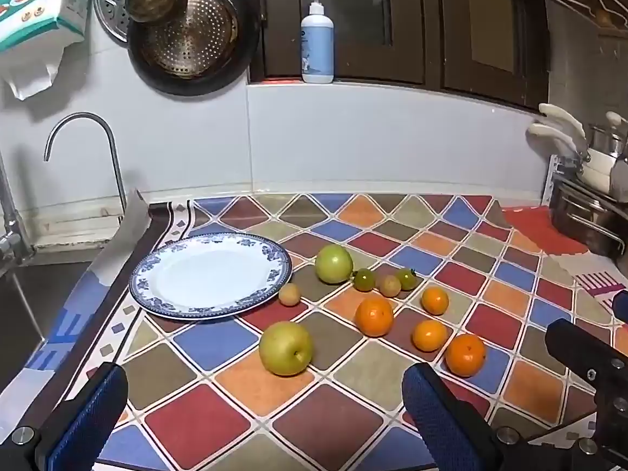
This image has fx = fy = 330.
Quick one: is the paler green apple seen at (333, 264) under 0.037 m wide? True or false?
False.
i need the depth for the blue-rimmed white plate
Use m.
0.472 m.
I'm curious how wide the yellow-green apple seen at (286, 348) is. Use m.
0.049 m.
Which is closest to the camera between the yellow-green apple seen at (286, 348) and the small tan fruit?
The yellow-green apple.
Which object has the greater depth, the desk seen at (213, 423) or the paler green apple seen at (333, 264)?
The paler green apple.
